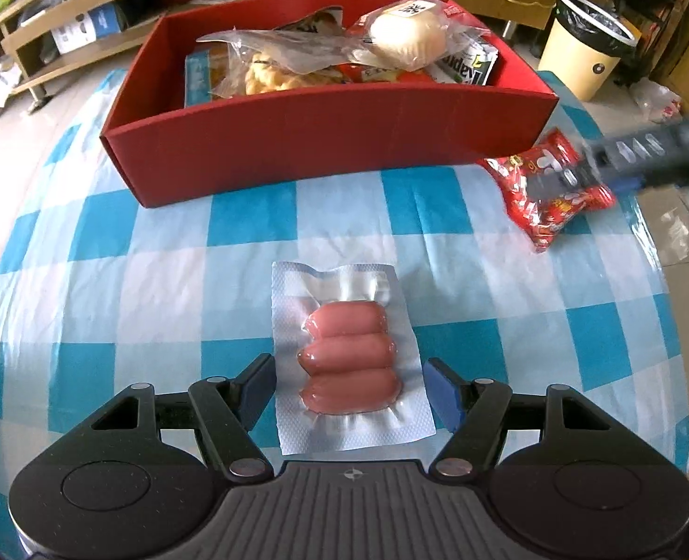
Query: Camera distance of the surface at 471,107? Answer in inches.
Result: 7.2 in
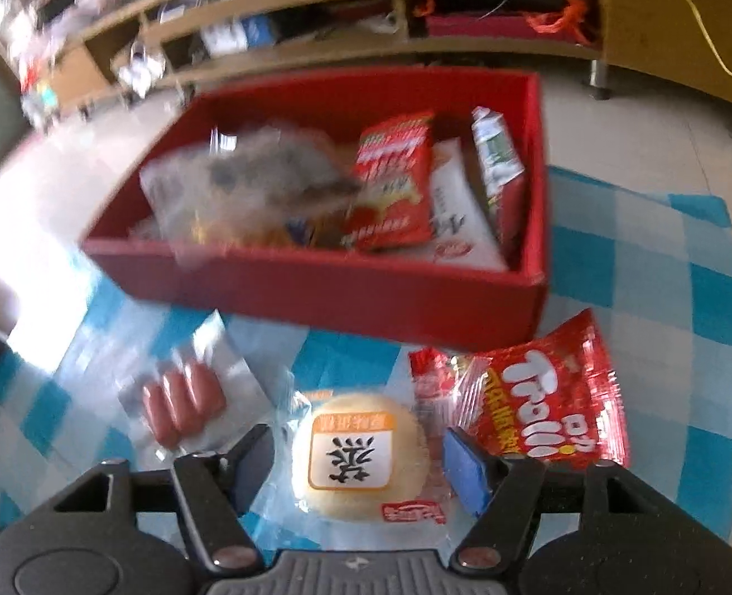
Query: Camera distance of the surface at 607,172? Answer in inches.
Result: 24.4 in
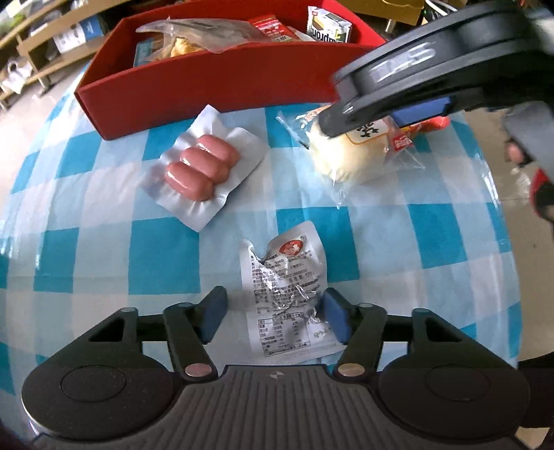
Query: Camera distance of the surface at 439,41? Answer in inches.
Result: 1.9 in
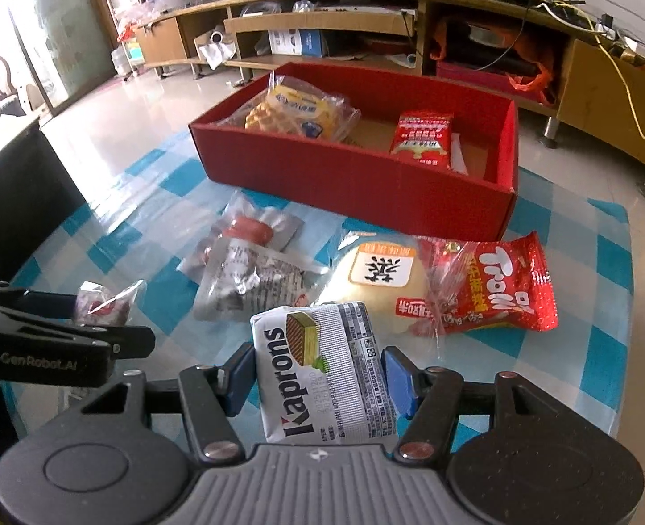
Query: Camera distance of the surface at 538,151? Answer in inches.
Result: 29.9 in
